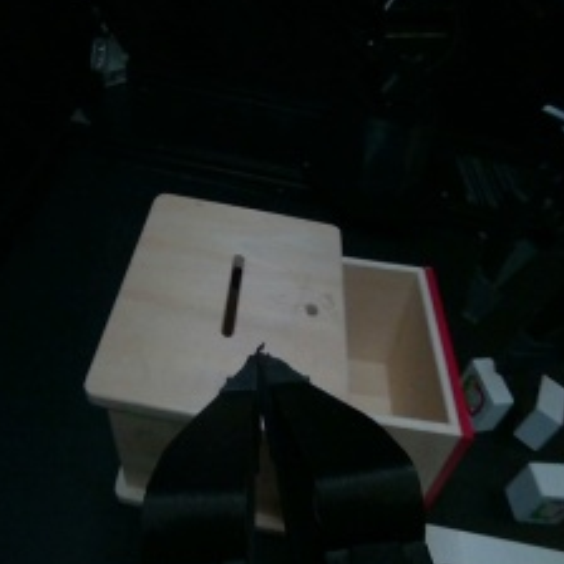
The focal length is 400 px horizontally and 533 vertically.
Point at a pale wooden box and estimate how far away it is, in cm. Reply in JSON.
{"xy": [371, 336], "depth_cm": 34.0}
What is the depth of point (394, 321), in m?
0.328
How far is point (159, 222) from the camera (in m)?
0.294
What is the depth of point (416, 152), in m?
0.505
